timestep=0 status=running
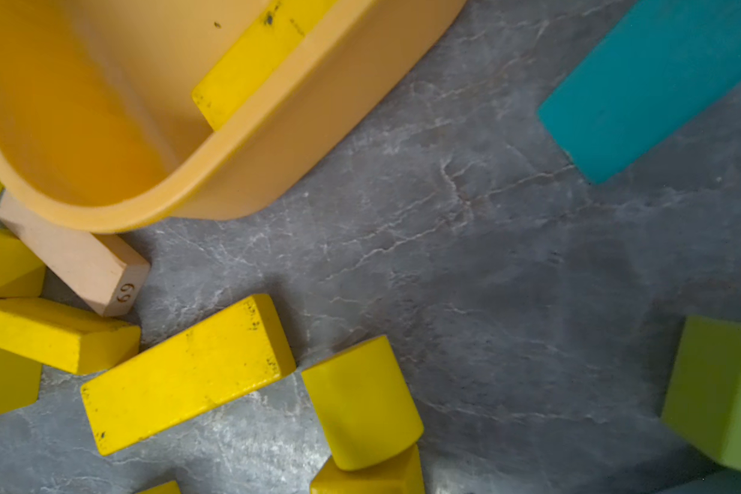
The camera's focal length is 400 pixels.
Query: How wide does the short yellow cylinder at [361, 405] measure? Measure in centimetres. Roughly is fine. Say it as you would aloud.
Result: Three centimetres.
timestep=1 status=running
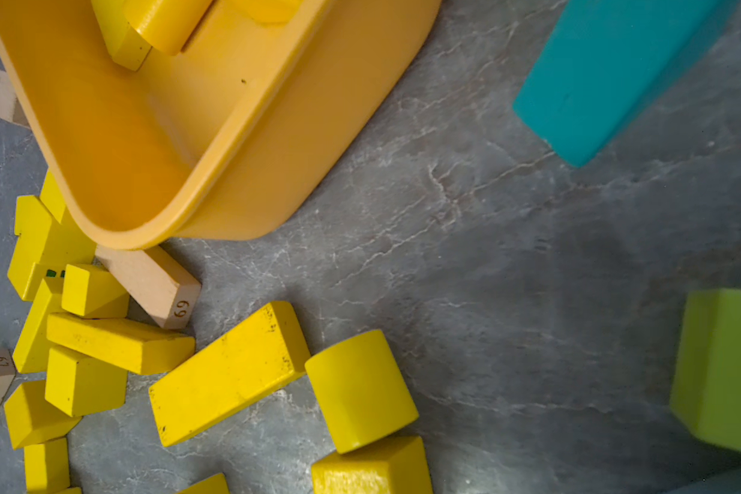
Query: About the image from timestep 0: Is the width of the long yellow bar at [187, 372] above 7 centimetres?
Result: No.
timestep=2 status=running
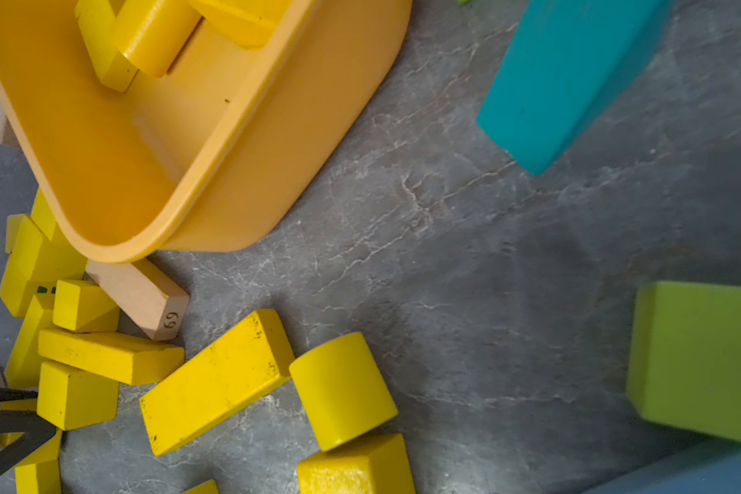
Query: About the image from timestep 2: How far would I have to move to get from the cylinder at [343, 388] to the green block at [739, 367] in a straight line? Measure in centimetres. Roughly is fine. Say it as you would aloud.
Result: Ten centimetres.
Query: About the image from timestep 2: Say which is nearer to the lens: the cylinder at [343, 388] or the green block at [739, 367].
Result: The green block.
